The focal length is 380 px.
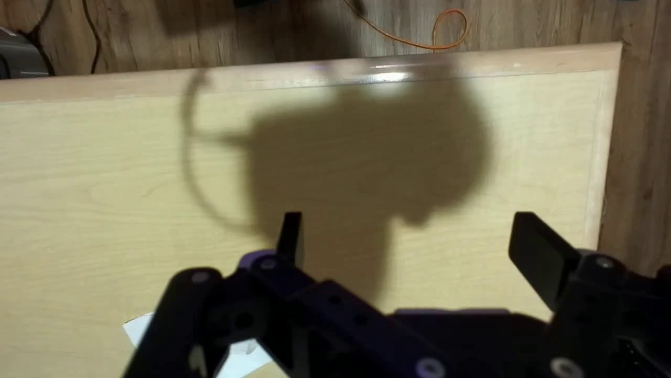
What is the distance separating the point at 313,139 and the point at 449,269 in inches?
8.16

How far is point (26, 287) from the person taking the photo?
46.8 centimetres

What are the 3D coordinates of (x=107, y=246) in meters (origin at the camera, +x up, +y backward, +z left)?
(-0.065, -0.447, 0.268)

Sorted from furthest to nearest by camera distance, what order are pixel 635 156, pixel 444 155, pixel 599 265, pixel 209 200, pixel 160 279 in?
pixel 635 156, pixel 160 279, pixel 209 200, pixel 444 155, pixel 599 265

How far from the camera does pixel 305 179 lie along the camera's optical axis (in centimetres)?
41.3

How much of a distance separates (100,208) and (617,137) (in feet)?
4.350

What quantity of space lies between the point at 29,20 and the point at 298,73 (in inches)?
47.83

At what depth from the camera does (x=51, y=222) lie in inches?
17.43

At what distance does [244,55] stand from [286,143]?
0.836 m

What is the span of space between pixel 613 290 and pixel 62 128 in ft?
1.611

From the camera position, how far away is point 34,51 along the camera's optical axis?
113.8 centimetres

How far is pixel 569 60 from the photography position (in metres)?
0.371

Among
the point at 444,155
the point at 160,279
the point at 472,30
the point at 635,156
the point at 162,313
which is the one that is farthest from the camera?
the point at 635,156

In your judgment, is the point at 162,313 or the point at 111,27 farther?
the point at 111,27

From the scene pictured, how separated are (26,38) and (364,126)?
127.6 centimetres

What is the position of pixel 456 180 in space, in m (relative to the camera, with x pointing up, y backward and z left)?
(0.010, -0.403, -0.125)

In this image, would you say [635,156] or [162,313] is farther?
[635,156]

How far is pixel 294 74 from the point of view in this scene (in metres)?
0.389

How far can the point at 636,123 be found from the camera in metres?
1.136

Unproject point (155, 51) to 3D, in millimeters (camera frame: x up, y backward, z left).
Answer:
(413, -1142, 539)

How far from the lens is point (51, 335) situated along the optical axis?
48.6 cm

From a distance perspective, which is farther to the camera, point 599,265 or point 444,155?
point 444,155

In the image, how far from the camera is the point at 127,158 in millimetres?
418
